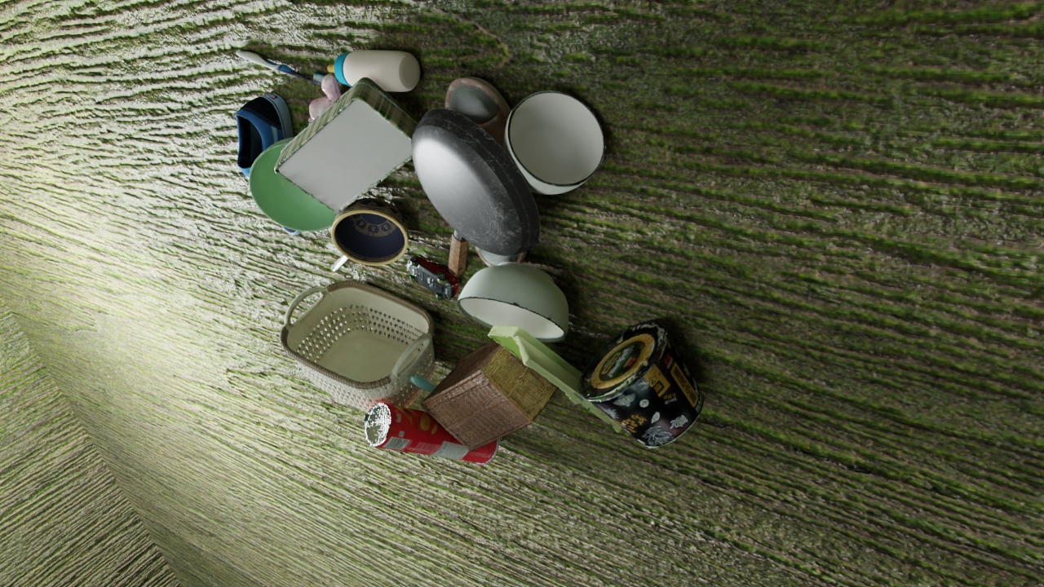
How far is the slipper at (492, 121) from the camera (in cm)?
96.7
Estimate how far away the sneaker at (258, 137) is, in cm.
118.3
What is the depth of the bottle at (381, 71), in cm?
97.5
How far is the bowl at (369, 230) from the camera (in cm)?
112.3
